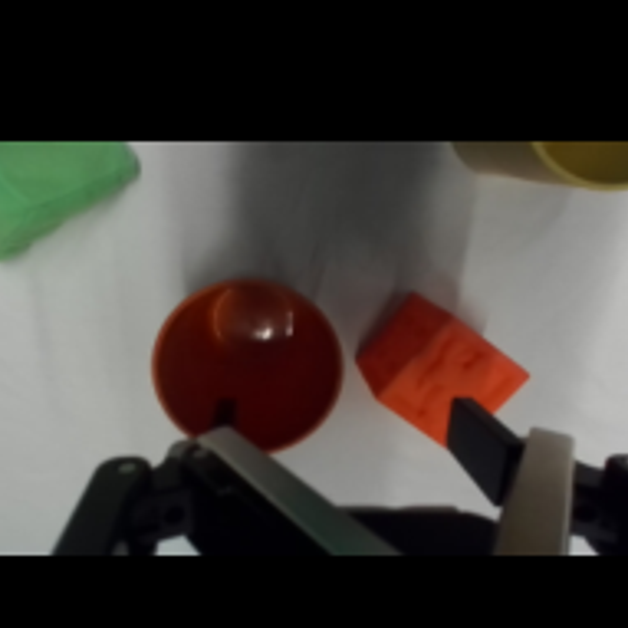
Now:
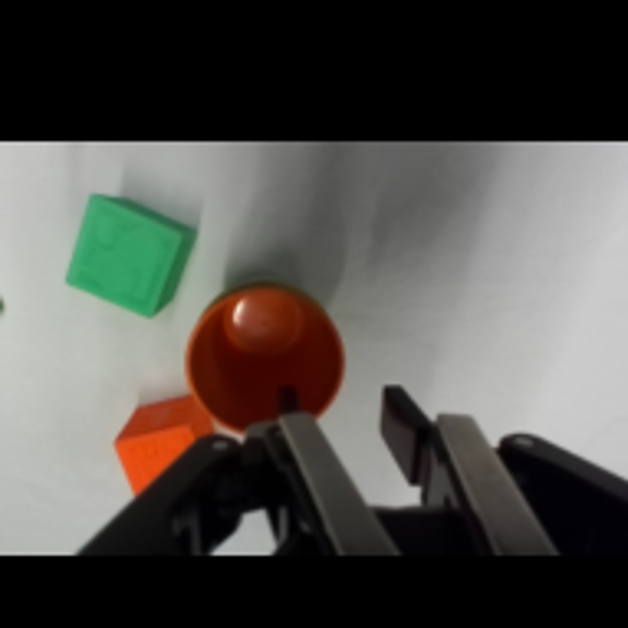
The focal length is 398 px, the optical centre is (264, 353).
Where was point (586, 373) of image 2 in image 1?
out of view
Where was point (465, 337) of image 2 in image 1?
out of view
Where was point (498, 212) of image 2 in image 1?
out of view
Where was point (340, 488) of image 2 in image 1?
on the gripper
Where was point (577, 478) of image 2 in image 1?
on the gripper
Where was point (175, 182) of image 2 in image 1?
out of view
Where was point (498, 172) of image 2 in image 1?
out of view
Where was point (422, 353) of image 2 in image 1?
out of view
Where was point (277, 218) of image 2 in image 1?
out of view
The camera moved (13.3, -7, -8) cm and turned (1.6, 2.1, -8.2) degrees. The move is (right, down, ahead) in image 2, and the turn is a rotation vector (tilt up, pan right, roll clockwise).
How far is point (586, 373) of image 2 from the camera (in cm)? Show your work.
Same point in image 1: out of view, so can't triangulate
Estimated depth: about 30.3 cm
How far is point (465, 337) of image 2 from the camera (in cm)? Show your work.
Same point in image 1: out of view, so can't triangulate
Estimated depth: about 29.6 cm
